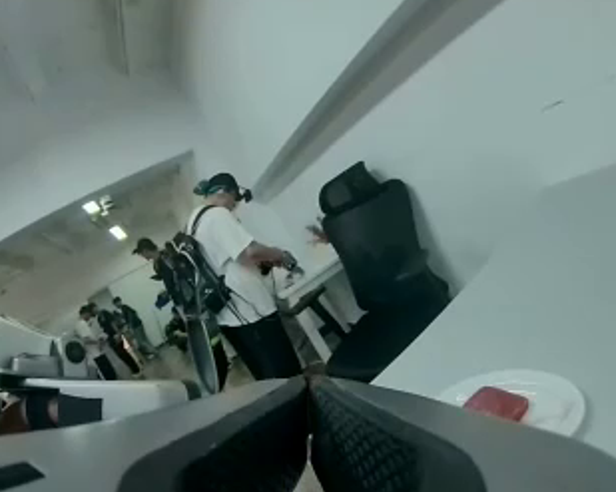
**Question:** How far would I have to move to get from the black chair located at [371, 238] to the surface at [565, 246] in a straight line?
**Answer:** 0.94 meters

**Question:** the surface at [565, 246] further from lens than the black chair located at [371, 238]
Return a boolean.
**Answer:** False

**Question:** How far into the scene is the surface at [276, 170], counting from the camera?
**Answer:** 2.02 meters

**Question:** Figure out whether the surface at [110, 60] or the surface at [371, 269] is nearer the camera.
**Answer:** The surface at [371, 269]

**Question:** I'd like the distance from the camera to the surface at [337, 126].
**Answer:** 1.43 meters

